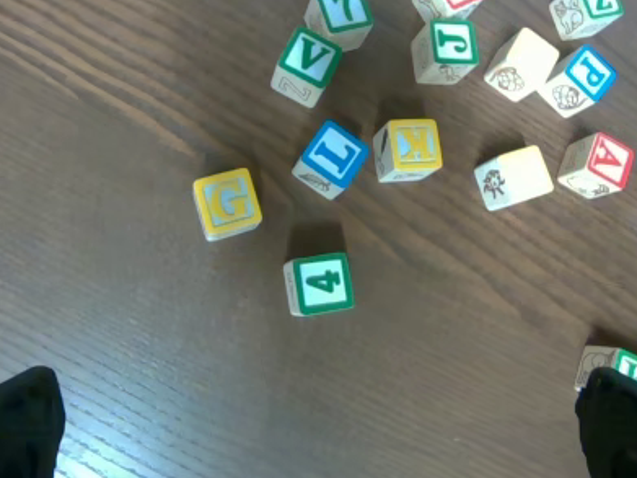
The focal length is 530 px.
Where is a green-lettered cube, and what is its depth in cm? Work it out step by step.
Location: (318, 283)
Opposite edges: (287, 289), (350, 279)
Apparent span = sqrt((350 - 287)^2 + (289 - 279)^2) = 64 px
Real span: about 3.4 cm
Distance from the camera = focal length * real span / apparent span = 530 * 3.4 / 64 = 28.2 cm
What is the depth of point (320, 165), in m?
0.291
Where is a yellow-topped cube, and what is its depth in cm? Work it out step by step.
Location: (224, 191)
Opposite edges: (219, 175), (235, 233)
Apparent span = sqrt((235 - 219)^2 + (233 - 175)^2) = 60 px
Real span: about 3.2 cm
Distance from the camera = focal length * real span / apparent span = 530 * 3.2 / 60 = 28.3 cm
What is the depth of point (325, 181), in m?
0.295
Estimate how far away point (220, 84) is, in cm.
32.0
